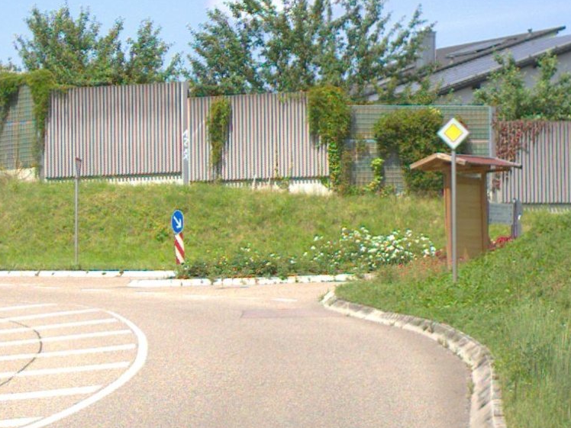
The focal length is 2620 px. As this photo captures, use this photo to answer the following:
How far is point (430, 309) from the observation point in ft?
137

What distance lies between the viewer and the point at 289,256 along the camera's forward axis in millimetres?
65825

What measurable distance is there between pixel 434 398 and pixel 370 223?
55.0 meters

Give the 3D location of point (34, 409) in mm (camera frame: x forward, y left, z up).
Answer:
(22971, 2210, -1711)

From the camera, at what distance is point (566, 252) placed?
4143cm

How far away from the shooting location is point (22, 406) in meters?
23.3

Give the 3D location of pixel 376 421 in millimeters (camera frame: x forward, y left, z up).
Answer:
(21990, -766, -1732)

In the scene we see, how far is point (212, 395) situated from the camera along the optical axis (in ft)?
83.0

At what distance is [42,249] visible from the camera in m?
79.0

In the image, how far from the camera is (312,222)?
79.7 m

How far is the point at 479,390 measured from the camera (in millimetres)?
25861

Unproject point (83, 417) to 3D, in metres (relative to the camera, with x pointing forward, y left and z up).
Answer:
(21.96, 1.70, -1.71)

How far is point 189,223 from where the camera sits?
79.7 metres

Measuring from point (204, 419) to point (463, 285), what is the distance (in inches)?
907
